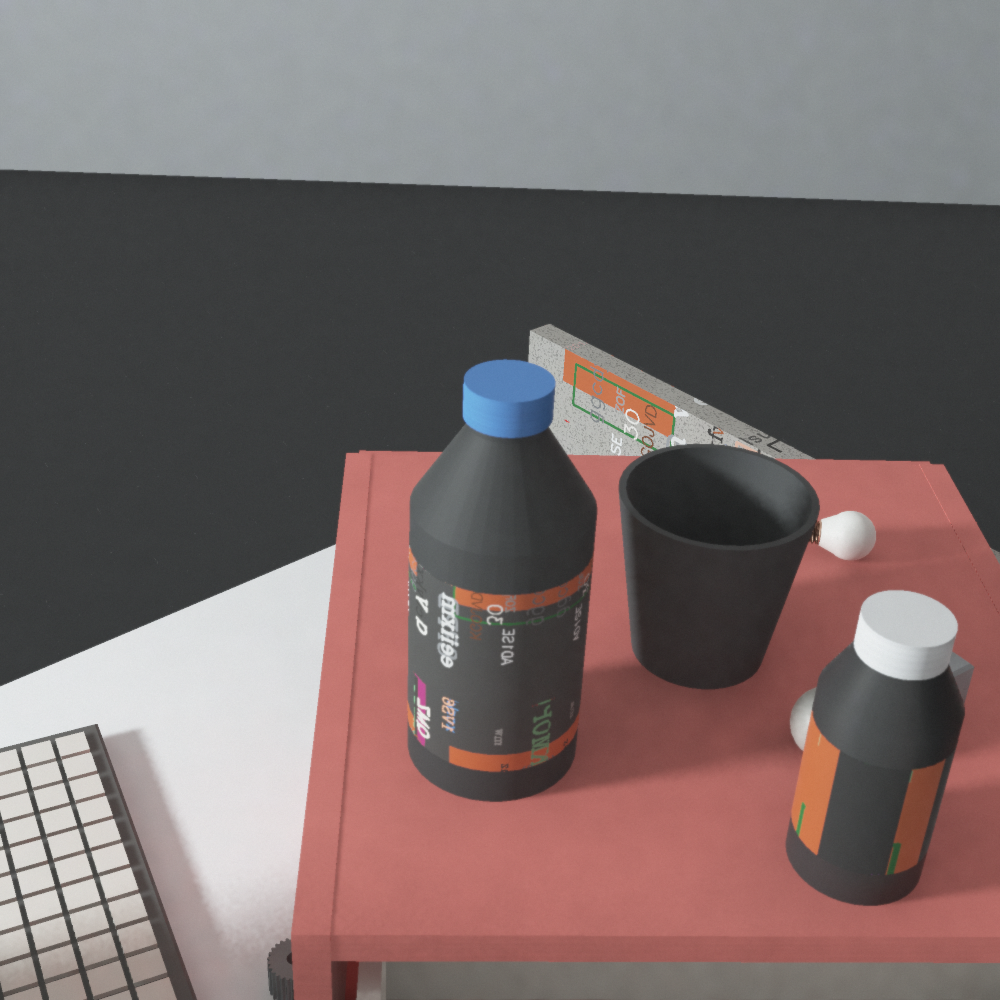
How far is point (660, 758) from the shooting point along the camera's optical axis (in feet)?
1.82

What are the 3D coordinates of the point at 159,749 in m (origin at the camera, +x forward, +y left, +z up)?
(0.852, 0.199, -0.146)

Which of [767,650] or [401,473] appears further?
[401,473]

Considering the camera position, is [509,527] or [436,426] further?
[436,426]

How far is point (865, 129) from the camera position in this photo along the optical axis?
3633 mm

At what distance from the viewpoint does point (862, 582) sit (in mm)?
659

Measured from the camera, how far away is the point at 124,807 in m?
0.79

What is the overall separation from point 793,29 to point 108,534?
84.42 inches

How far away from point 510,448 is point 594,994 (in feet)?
0.78

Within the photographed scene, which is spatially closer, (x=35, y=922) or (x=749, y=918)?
(x=749, y=918)

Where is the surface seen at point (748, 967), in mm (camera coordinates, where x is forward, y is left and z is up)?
(567, -97, -182)

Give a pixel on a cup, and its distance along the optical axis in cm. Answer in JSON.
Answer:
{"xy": [705, 587], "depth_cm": 55.3}

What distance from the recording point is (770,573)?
553mm

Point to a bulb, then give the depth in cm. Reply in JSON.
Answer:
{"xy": [845, 535], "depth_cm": 66.0}

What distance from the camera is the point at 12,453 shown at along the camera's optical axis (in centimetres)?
250.4

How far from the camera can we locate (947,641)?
1.479ft

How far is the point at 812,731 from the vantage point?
48.3cm

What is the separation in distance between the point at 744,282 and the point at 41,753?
2641 mm

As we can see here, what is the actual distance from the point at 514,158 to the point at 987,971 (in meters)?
3.27
